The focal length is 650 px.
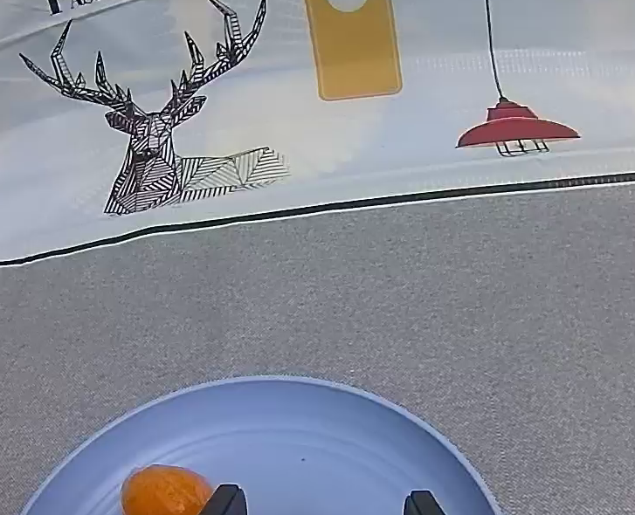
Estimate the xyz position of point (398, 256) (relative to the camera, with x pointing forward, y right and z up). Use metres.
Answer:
(0.345, 0.043, 0.001)

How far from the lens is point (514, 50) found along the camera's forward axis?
45.4 centimetres

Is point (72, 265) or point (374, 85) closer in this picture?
point (72, 265)

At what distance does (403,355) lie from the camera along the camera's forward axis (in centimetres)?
29.5

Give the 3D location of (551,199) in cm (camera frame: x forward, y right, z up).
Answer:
(36.2, 13.4, 3.6)

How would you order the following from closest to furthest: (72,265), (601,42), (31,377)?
(31,377)
(72,265)
(601,42)

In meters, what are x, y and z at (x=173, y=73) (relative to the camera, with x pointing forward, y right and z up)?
(0.483, -0.110, 0.143)

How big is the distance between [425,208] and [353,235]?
1.80 inches

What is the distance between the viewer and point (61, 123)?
49.4 cm

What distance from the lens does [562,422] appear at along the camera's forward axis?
0.836ft

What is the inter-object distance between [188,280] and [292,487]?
14.8 cm

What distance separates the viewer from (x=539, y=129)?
41.5cm

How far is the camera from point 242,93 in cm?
47.9

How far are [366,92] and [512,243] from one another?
18.2 cm

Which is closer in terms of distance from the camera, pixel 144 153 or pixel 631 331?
pixel 631 331

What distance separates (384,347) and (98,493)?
0.476ft

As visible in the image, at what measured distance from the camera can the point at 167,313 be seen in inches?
13.48

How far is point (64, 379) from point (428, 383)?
0.18 m

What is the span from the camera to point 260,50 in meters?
0.47

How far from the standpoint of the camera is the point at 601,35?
1.440ft

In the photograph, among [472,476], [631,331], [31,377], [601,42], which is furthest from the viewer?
[601,42]

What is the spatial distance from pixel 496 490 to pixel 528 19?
1.140ft

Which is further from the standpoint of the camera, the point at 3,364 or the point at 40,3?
the point at 40,3
